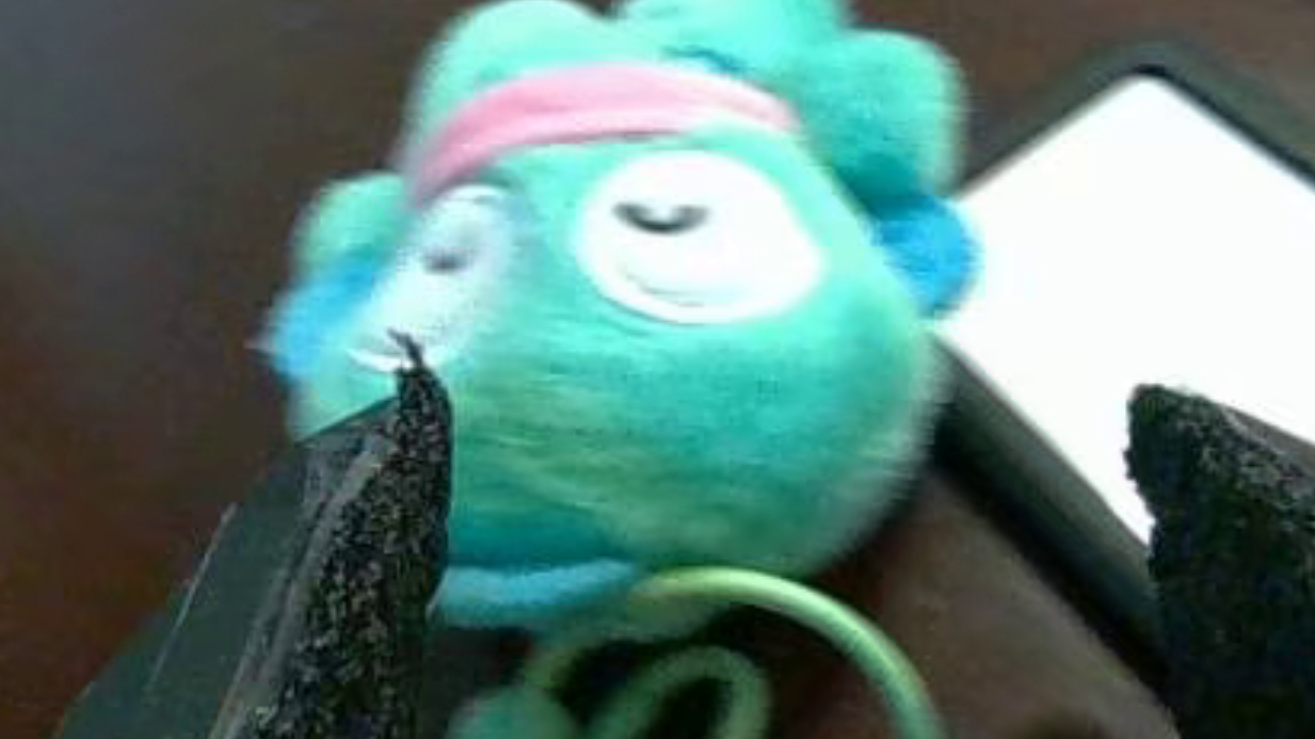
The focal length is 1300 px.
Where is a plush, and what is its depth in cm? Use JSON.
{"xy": [667, 247], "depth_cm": 12.1}
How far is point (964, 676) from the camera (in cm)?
13.1
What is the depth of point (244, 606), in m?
0.08
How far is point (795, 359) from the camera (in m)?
0.12
